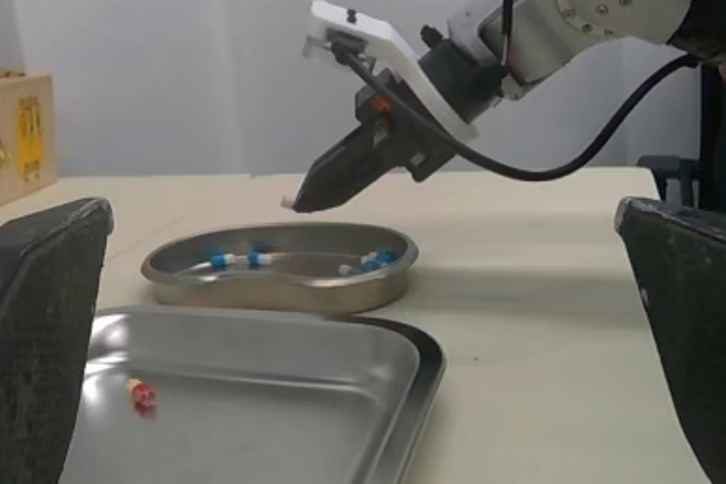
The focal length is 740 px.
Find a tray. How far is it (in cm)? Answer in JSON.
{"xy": [298, 281], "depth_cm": 40.6}
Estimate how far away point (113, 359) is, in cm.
37.9
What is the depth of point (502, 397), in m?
0.310
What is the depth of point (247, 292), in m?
0.423
